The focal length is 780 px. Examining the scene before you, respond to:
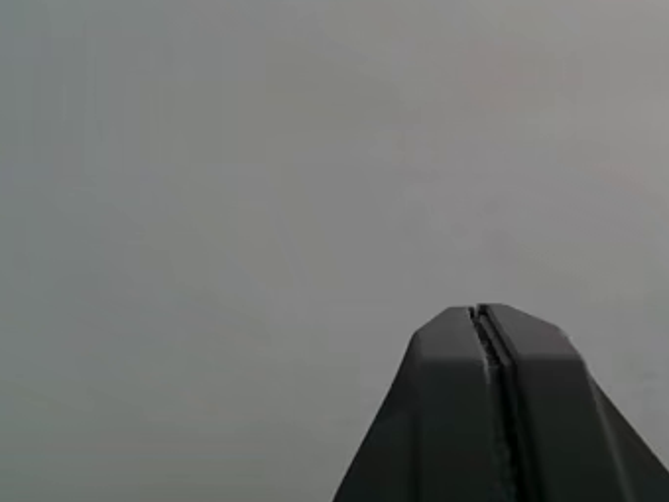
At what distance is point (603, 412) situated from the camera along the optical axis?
0.223 feet

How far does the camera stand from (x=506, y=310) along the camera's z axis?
9.0 centimetres

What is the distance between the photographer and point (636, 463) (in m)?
0.065

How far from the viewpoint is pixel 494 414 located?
2.73 inches
